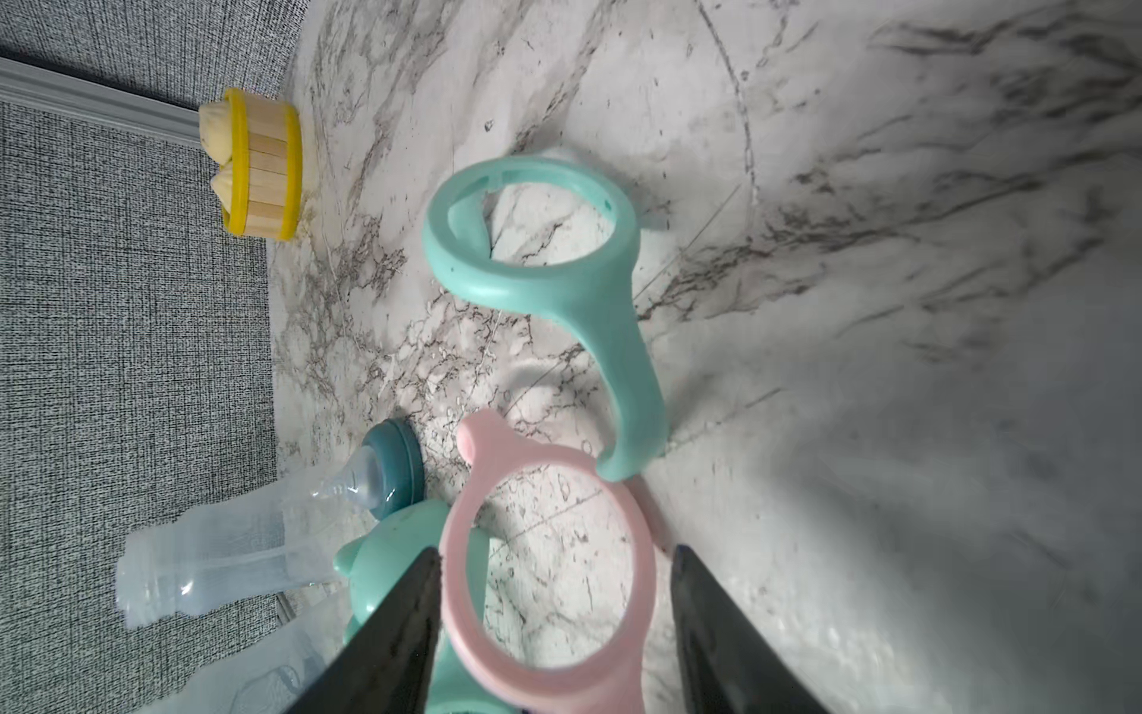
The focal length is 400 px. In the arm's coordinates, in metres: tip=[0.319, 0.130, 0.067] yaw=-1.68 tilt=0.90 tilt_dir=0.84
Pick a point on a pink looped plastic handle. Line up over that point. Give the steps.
Pink looped plastic handle: pixel (640, 569)
Where the gripper would land: (674, 511)
Error right in the picture ≈ -0.005 m
Error up in the picture ≈ -0.016 m
Picture right, in the arm's axes = (cos(yaw), sin(yaw)) = (cos(-1.68), sin(-1.68)) = (-0.109, -0.994)
Picture up, in the arm's axes = (-sin(yaw), cos(yaw)) = (0.994, -0.109)
Move = error right * picture right + error up * picture up = -0.005 * (-0.109, -0.994) + (-0.016) * (0.994, -0.109) = (-0.015, 0.007) m
Goal = tip + move = (0.319, 0.130) + (-0.015, 0.007) = (0.304, 0.137) m
Length of the move = sqrt((-0.015)^2 + 0.007^2) = 0.017 m
Lined up before moving (within 0.02 m)? 0.017 < 0.02, so yes
